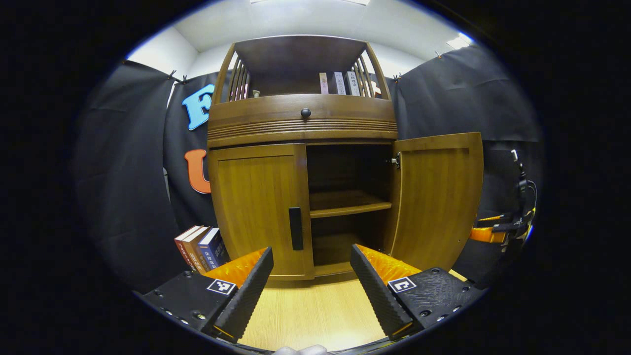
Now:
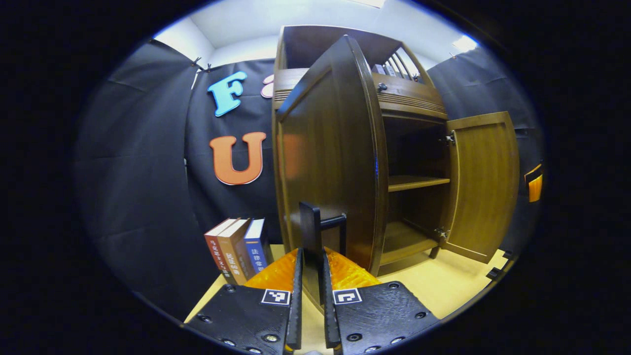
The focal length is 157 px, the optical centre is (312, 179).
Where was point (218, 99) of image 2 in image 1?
[191, 113]
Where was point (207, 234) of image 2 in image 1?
[176, 239]
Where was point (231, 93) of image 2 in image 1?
[202, 107]
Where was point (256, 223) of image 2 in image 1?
[213, 231]
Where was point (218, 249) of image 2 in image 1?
[184, 250]
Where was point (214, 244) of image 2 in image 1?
[181, 246]
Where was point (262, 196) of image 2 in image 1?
hidden
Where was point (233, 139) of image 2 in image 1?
[204, 152]
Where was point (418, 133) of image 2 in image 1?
[371, 150]
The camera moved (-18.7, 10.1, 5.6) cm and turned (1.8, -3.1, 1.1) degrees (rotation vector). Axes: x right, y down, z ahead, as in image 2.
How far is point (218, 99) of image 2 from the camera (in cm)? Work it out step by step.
In image 1: (191, 113)
Lens distortion: too large to triangulate
Depth by eye: about 72.4 cm
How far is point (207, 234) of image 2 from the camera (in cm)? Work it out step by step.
In image 1: (176, 239)
Lens distortion: too large to triangulate
Depth by eye: about 33.3 cm
